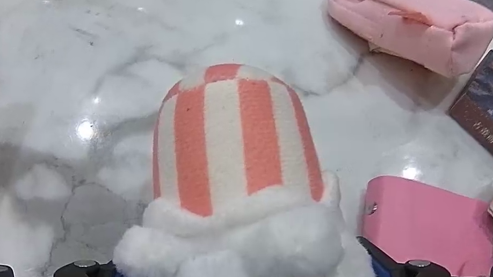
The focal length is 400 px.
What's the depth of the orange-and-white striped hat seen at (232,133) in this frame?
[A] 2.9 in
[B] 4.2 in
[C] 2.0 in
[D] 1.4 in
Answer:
B
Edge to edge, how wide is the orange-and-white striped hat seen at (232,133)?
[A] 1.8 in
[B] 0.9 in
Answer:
A
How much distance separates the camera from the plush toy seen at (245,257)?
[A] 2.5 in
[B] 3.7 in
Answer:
B
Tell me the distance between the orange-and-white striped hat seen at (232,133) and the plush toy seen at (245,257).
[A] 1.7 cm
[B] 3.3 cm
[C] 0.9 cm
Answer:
B
